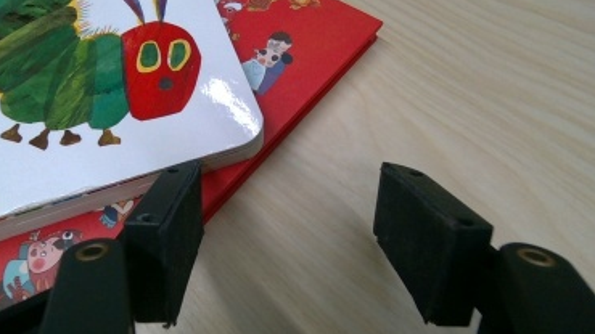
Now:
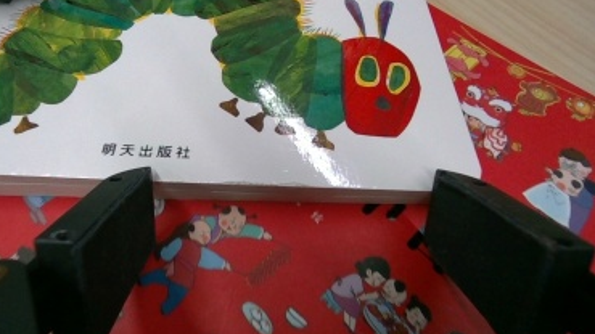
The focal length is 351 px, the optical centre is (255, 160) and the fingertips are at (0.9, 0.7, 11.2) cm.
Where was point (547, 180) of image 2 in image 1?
[252, 58]
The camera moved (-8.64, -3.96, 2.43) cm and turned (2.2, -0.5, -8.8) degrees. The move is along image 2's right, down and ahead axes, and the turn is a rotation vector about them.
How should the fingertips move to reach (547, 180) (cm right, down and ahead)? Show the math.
Match in image 1: (252, 58)
Lens distortion: small
Without the rotation = (252, 58) rotated by (-2.2, 0.5, 8.8) degrees = (270, 73)
Shift in x = 270 − 547 = -277 px
Pixels from centre = 270 − 255 = 15 px
Depth = (focal length × move right − pixels from centre × move ahead) / shift = (351 × (-8.64) − 15 × 2.43) / (-277) = (-3032.64 − 36.45) / (-277) = -3069.09 / (-277) = 11.1 cm
Right of the camera ≈ 9.4 cm
Down from the camera ≈ 0.6 cm
From the fingertips = (right, down, depth) − fingertips = (9.4, 0.6, 11.1) − (0.9, 0.7, 11.2) = (8.5, -0.1, -0.1) cm
Between the fingers? no
